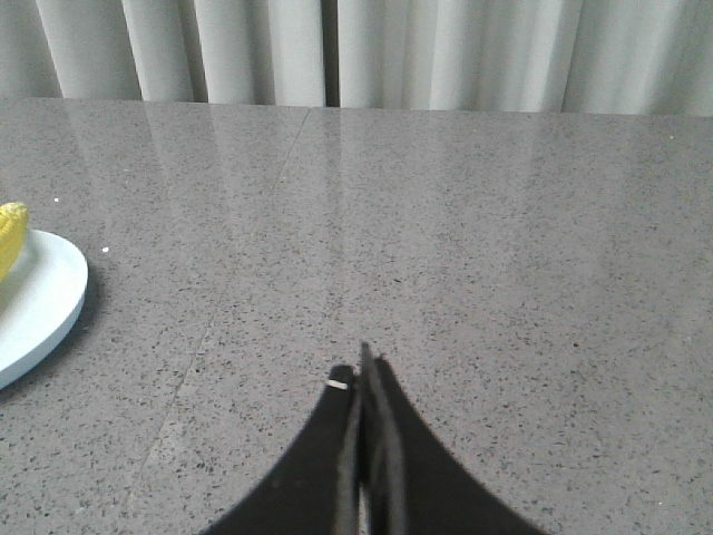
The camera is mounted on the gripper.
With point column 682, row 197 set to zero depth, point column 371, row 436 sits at -412 mm.
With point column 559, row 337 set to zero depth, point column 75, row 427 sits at -54 mm.
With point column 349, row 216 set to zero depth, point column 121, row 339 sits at -124 mm.
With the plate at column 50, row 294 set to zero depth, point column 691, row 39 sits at 267 mm.
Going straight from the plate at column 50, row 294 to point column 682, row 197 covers 523 mm.
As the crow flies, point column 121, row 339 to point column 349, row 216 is 209 mm.
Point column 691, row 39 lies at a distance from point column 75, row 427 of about 729 mm.
